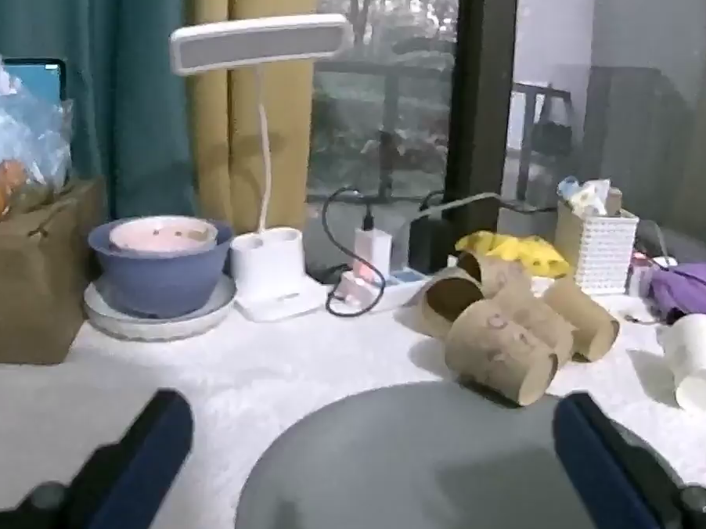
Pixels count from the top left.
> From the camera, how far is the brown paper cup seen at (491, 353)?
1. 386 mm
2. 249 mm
1
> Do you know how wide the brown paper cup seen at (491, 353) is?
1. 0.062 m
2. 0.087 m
1
